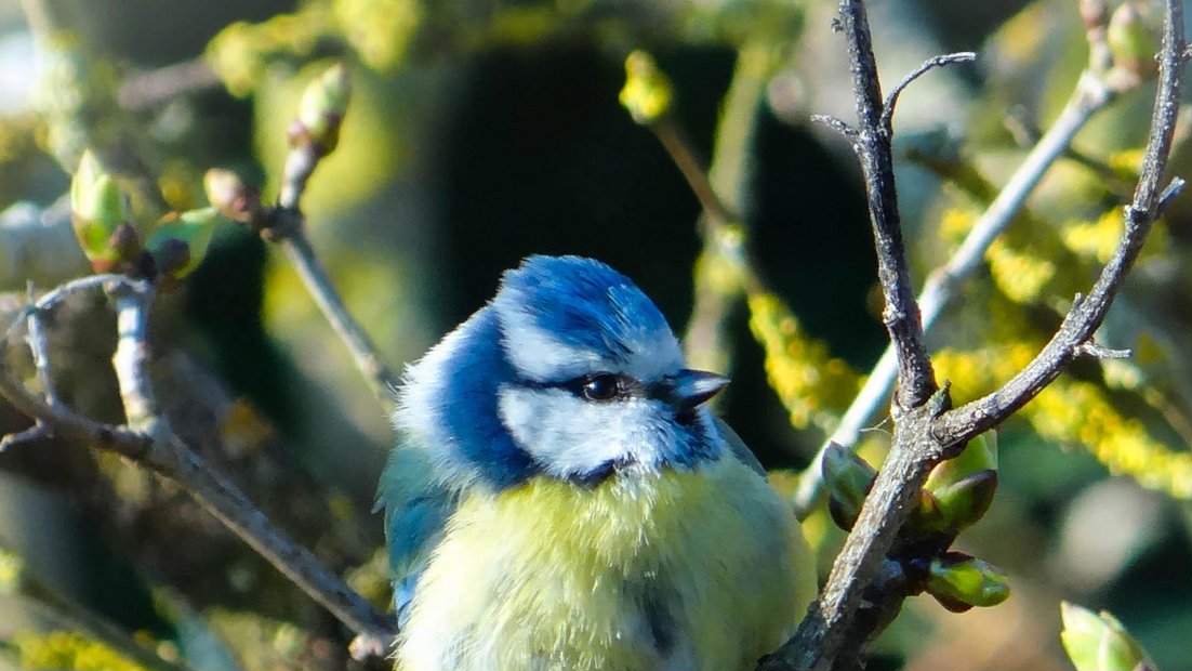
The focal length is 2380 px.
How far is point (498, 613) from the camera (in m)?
0.29
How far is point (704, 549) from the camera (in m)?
0.28
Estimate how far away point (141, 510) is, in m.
0.38
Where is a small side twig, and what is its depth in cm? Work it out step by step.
Pixel: (974, 254)
Opposite edges: (794, 501), (1109, 63)
Span in the image = √((1109 - 794)² + (501 - 63)²) = 540 px
True span ≈ 6.6 cm
Depth = focal length · true span / span in the image = 2380 · 6.6 / 540 = 29.1 cm
